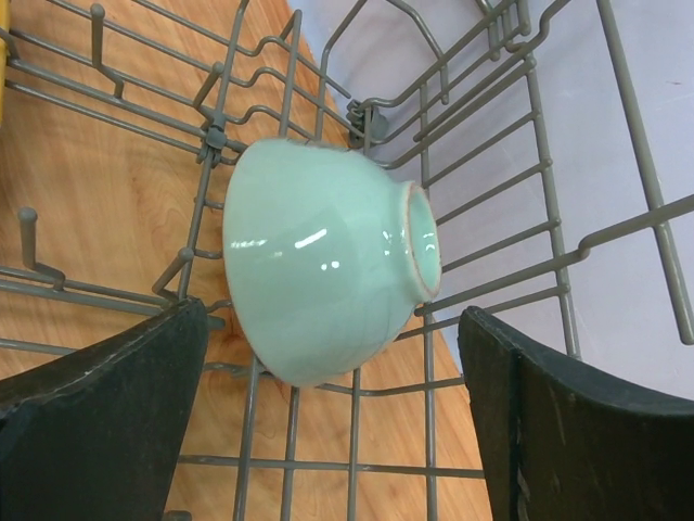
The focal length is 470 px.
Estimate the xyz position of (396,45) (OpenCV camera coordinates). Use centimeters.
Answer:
(3.4, -15.0, 32.2)

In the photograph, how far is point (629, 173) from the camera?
24.0cm

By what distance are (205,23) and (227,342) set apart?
0.223m

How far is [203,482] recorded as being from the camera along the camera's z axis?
0.239m

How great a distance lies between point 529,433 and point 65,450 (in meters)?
0.084

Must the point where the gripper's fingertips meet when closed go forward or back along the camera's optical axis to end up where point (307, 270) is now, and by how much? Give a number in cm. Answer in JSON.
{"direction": "forward", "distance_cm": 2.3}

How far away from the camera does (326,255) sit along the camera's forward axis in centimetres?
17.3

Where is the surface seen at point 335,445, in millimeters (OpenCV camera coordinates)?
(-7, 113, 283)

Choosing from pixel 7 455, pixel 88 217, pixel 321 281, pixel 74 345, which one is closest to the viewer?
pixel 7 455

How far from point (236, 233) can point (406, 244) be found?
0.214 feet

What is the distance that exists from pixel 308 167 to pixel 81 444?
12.7 cm

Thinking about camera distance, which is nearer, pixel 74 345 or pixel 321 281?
pixel 321 281

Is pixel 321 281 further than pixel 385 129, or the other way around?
pixel 385 129

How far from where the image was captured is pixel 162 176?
10.79 inches

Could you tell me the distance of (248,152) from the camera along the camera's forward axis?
19.0 cm

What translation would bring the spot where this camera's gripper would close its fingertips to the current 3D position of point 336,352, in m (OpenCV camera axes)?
(0.001, 0.019, 0.036)

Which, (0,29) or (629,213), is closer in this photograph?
(0,29)

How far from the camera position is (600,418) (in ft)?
0.211

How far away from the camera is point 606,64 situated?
0.232 meters

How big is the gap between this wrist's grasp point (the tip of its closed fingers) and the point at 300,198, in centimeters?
5.0

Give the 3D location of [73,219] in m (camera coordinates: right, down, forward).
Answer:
(-0.142, -0.021, 0.241)

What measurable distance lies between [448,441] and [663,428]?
1.000 ft

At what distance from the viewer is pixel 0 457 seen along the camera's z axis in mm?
64

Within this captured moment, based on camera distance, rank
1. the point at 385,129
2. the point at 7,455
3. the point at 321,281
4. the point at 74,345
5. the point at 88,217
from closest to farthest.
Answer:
the point at 7,455 → the point at 321,281 → the point at 74,345 → the point at 88,217 → the point at 385,129

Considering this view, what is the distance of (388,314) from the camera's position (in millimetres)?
189

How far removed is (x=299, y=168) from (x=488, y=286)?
10.4 cm

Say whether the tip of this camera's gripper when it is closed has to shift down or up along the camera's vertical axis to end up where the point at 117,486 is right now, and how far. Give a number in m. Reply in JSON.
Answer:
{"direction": "down", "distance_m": 0.029}
